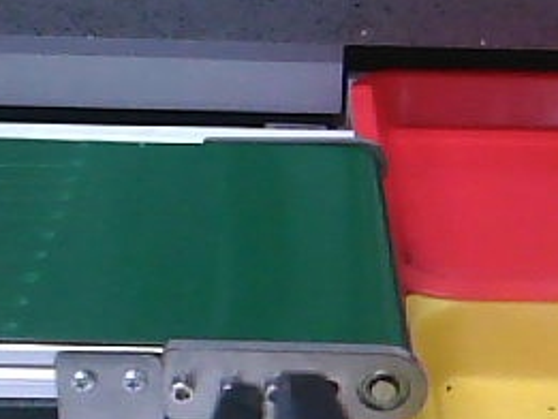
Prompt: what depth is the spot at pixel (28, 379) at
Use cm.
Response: Roughly 33.1 centimetres.

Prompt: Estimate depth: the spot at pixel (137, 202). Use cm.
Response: About 40.9 centimetres from the camera.

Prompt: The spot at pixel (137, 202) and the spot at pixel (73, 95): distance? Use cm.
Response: 25.8 centimetres or so.

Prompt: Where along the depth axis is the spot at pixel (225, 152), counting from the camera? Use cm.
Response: I'd estimate 44.9 centimetres.

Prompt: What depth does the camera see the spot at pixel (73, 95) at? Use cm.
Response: It's about 64.7 centimetres away.

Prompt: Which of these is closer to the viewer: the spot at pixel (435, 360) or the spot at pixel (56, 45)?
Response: Should be the spot at pixel (435, 360).

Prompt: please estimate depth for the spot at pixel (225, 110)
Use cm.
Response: The depth is 65.1 centimetres.

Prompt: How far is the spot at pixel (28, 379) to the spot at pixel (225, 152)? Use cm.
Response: Somewhere around 15.2 centimetres.

